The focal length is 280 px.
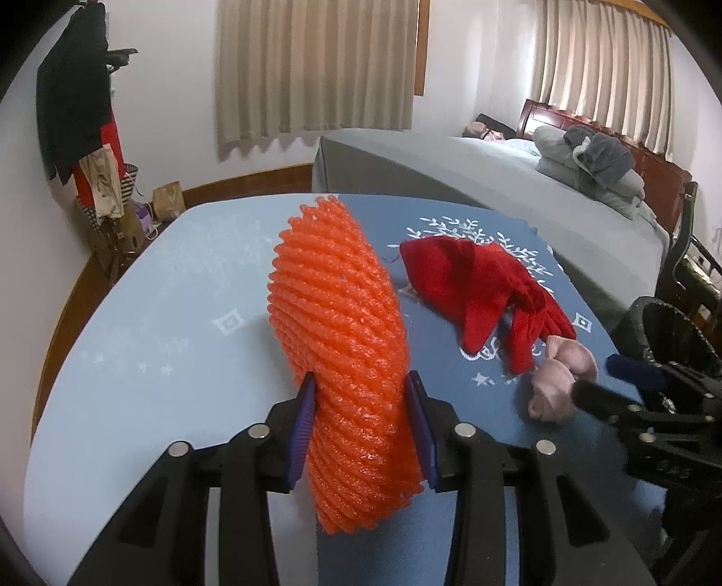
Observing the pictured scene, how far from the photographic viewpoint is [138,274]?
25.0cm

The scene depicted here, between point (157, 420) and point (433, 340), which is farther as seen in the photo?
point (433, 340)

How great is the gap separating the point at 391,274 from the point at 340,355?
17.1cm

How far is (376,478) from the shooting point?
0.09 meters

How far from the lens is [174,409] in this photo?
0.14 m

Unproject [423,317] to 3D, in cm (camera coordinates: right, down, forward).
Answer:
(5.1, 0.8, 22.4)

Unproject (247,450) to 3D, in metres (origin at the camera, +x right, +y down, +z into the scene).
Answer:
(-0.032, 0.040, 0.065)

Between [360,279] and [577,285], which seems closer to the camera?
[360,279]

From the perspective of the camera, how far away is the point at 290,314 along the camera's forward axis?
12.1 cm

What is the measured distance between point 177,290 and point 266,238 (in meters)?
0.12

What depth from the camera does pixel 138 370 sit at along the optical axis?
0.16 m

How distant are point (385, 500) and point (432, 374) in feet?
0.34

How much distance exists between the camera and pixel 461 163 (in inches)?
35.92

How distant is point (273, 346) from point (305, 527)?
0.414 feet

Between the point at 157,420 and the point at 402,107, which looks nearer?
the point at 157,420

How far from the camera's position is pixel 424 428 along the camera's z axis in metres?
0.08

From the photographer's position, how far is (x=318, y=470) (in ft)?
0.33
